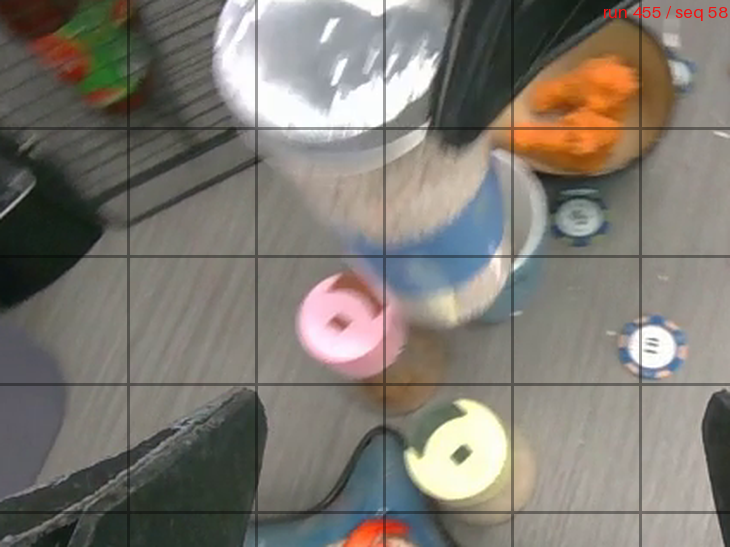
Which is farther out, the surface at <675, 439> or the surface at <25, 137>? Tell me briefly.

My answer is the surface at <25, 137>.

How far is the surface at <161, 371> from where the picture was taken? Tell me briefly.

About 52.4 cm.

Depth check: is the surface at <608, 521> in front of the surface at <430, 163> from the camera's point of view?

no

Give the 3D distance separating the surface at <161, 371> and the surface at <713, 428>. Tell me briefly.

It comes to 44.1 cm.

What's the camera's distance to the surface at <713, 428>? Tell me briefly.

13.1 cm, roughly.

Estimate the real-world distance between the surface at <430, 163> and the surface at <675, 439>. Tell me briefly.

Approximately 31.1 cm.

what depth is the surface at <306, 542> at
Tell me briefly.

About 43.3 cm from the camera.

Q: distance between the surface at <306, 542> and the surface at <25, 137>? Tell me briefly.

~38.9 cm

